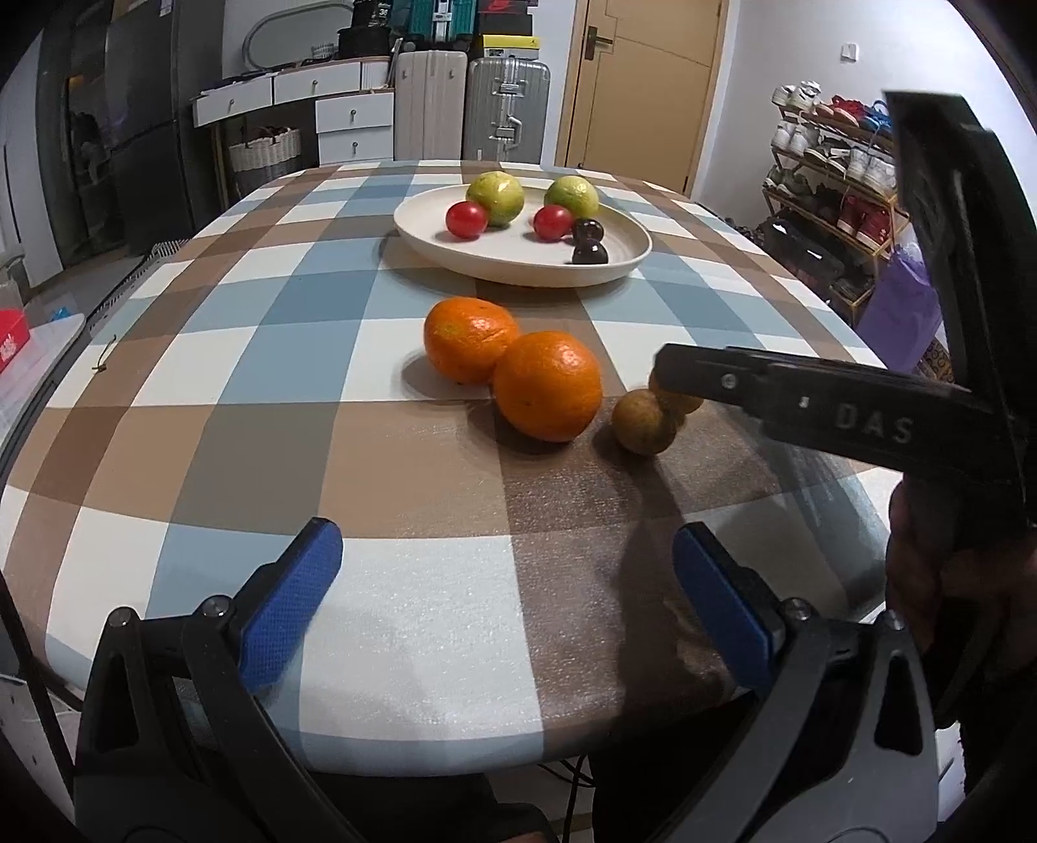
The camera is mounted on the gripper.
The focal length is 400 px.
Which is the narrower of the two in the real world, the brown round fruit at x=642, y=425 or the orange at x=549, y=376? the brown round fruit
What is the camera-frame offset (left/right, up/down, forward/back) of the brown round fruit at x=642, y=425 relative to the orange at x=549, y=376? 0.036m to the right; 0.017m down; 0.007m forward
